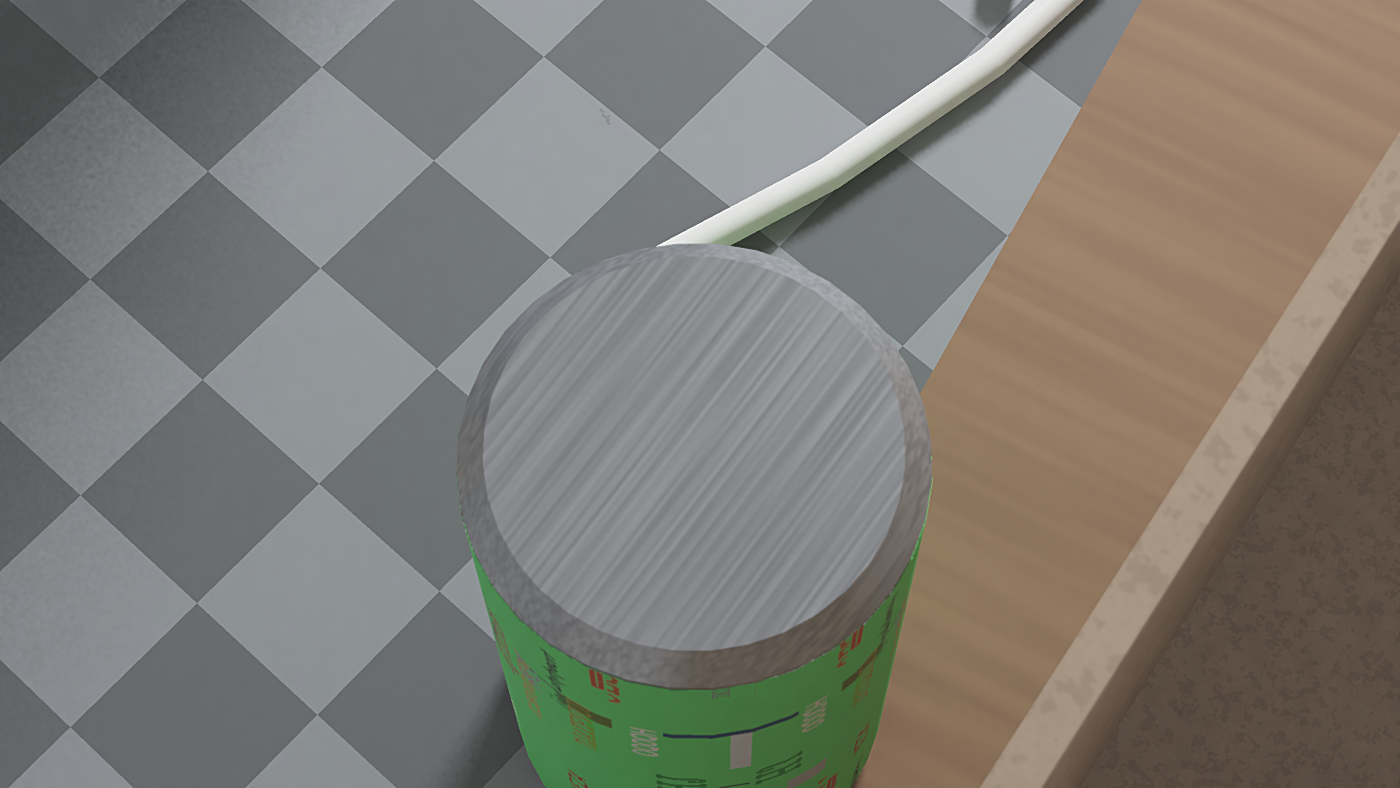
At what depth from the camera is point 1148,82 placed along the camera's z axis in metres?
0.511

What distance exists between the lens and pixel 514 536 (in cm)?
34.6

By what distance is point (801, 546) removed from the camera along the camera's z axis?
1.134 ft

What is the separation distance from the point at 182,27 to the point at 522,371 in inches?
7.63

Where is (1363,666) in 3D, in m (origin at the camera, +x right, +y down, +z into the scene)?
(0.120, 0.049, 0.462)

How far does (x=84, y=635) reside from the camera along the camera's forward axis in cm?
46.9

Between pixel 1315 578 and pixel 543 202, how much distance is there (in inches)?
6.43

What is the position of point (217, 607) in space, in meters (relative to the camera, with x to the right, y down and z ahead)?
(-0.089, 0.039, 0.471)

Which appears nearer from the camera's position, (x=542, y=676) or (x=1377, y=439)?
(x=542, y=676)

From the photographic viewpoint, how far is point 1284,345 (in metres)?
0.250

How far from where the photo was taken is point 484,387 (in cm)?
35.7

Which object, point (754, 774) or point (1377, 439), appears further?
point (1377, 439)

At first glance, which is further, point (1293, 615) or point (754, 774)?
point (1293, 615)

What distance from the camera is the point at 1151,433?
1.583ft

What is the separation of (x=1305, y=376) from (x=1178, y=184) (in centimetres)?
24.2

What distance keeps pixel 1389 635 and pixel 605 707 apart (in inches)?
6.80

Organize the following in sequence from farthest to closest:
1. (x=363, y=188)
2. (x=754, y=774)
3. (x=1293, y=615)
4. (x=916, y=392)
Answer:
(x=363, y=188) > (x=1293, y=615) > (x=754, y=774) > (x=916, y=392)

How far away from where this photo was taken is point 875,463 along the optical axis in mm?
350

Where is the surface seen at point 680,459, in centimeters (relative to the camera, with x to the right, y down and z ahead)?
(-0.3, 0.9, 35.1)

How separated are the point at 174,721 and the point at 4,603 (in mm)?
40

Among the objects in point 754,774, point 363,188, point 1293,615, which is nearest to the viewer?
point 754,774

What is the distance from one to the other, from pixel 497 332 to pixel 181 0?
0.099 meters

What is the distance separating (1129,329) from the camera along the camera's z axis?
0.491 m
